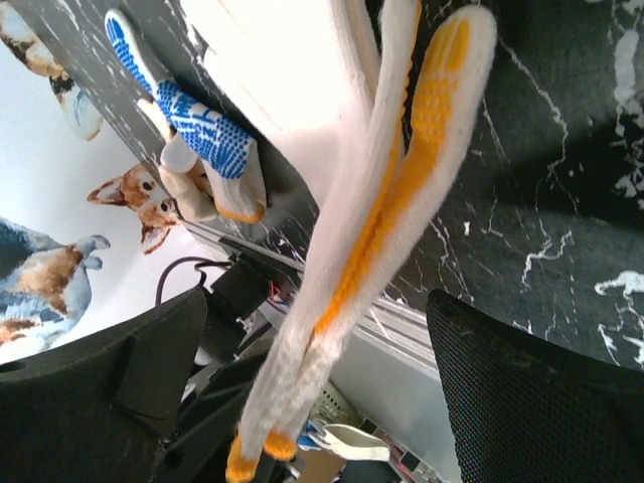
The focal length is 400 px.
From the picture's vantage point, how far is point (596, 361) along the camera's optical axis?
8.2 cm

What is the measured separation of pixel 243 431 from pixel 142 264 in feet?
2.17

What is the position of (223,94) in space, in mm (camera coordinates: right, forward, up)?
(-64, 253, 98)

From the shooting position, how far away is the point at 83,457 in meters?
0.07

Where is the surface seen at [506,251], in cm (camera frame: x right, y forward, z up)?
(7.8, 16.7, -0.2)

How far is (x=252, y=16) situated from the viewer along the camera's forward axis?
0.16 m

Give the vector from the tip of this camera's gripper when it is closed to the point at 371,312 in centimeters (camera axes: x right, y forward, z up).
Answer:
(4.5, 19.6, -3.9)

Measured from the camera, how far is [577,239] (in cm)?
13.7

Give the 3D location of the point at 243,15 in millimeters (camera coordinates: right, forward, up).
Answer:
(-33, 164, 96)

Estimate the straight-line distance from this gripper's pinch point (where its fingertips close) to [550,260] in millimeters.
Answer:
92

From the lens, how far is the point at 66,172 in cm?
63.5

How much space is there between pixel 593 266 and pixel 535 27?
0.09 m

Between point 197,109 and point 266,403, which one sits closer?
point 266,403

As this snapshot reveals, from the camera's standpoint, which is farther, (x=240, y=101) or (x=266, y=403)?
(x=240, y=101)

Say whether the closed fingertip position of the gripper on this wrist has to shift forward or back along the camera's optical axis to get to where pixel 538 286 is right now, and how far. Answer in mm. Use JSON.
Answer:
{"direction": "forward", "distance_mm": 19}

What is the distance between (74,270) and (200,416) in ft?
1.94

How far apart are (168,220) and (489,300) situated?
66.5 cm

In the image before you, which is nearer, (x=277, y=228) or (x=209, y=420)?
(x=209, y=420)

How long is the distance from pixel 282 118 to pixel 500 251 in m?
0.12

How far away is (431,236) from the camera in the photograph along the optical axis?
0.658 feet

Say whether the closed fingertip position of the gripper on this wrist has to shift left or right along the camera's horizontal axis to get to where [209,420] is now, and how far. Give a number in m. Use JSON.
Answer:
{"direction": "left", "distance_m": 0.049}

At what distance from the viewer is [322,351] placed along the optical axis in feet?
0.45

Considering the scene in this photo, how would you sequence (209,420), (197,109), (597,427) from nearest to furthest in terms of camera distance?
(597,427) → (209,420) → (197,109)

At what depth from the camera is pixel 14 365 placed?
77 millimetres

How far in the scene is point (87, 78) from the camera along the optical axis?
0.50 metres

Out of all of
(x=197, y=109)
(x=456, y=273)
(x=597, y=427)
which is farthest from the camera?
(x=197, y=109)
